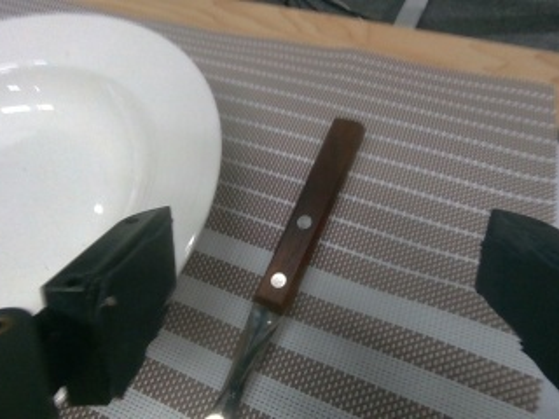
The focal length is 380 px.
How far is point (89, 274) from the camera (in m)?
0.063
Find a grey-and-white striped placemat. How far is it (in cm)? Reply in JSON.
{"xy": [395, 348], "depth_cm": 13.7}
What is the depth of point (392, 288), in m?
0.149
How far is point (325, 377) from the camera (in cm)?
13.4
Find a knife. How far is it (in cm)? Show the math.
Pixel: (273, 297)
Endpoints: (269, 264), (301, 279)
Apparent size = sqrt((301 - 269)**2 + (279 - 264)**2) = 35 px
True size ~ 1.4 cm
Distance from the camera = focal length * true size / apparent size = 380 * 1.4 / 35 = 15.2 cm
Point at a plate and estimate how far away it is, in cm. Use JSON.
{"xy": [70, 133], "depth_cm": 19.2}
